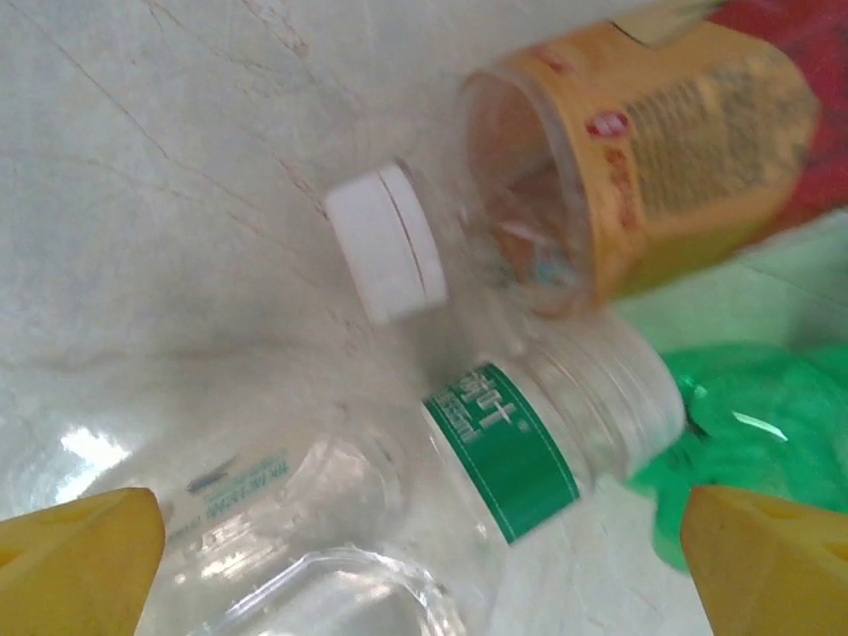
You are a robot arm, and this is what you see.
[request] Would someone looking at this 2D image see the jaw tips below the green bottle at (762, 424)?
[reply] Yes.
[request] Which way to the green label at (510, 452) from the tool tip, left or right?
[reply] It's right for the green label at (510, 452).
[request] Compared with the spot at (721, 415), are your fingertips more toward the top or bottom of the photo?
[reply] The fingertips are closer to the bottom edge than the spot at (721, 415).
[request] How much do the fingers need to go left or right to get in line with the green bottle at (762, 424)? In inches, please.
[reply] Approximately 3.1 inches right.
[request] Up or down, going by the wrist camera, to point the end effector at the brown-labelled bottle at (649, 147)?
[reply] Shift up.
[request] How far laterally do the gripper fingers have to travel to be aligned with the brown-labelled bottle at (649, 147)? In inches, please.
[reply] It comes to 1.6 inches right.
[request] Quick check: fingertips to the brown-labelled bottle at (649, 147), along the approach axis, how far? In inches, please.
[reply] 1.0 inches from the fingertips.
